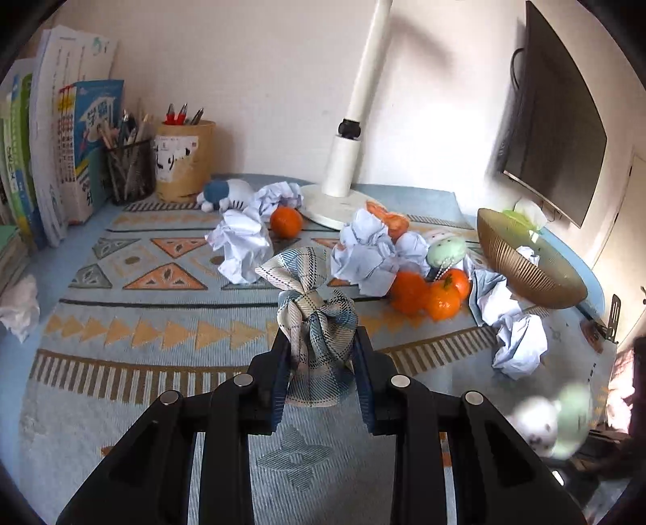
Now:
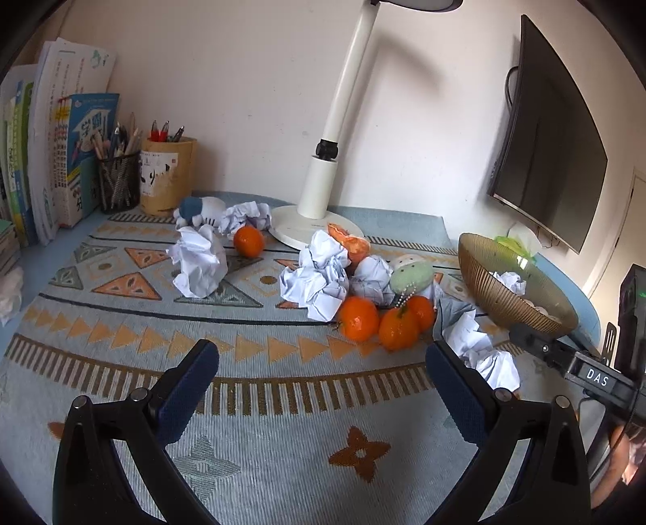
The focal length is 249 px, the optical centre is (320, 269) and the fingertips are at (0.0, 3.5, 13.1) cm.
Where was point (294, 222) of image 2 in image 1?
[323, 201]
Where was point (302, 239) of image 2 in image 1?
[335, 217]
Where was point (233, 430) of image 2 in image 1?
[318, 413]
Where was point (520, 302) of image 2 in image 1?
[539, 273]
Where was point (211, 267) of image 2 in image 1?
[261, 251]
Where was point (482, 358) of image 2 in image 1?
[516, 322]
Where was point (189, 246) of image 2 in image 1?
[235, 230]
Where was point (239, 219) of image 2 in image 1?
[272, 200]
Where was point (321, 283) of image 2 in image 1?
[377, 259]
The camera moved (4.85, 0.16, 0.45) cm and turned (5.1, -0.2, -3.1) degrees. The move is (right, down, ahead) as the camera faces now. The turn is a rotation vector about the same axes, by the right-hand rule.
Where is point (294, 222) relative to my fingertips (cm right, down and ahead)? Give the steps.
Same point in image 1: (323, 201)
Lens distortion: small
With the camera's turn undone = (323, 201) rotated by (-5.1, 0.2, 3.1) degrees = (327, 225)
Shift in x = 327 - 294 = 33 px
Pixels from centre = 327 - 320 = 7 px
Depth = (focal length · move right - pixels from centre · move ahead) / shift = (249 · 4.85 - 7 · 0.45) / 33 = (1207.65 - 3.15) / 33 = 1204.5 / 33 = 36.5 cm
Right of the camera ≈ -3.9 cm
Down from the camera ≈ -7.1 cm
From the fingertips = (right, down, depth) - fingertips = (-3.9, -7.1, 36.5) - (0.0, 3.5, 13.1) = (-3.9, -10.6, 23.4) cm
Between the fingers? no
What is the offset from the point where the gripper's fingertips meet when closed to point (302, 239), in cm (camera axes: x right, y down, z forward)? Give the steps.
Same point in image 1: (335, 217)
Lens distortion: small
With the camera's turn undone = (335, 217) rotated by (-5.1, 0.2, 3.1) degrees = (338, 241)
Shift in x = 338 - 302 = 36 px
Pixels from centre = 338 - 320 = 18 px
Depth = (focal length · move right - pixels from centre · move ahead) / shift = (249 · 4.85 - 18 · 0.45) / 36 = (1207.65 - 8.1) / 36 = 1199.55 / 36 = 33.3 cm
Right of the camera = (x - centre x) · depth / focal length = (302 - 320) · 33.3 / 249 = -2.4 cm
Down from the camera = (y - centre y) · depth / focal length = (239 - 269) · 33.3 / 249 = -4.0 cm
From the fingertips = (right, down, depth) - fingertips = (-2.4, -4.0, 33.3) - (0.0, 3.5, 13.1) = (-2.4, -7.5, 20.2) cm
Between the fingers? no
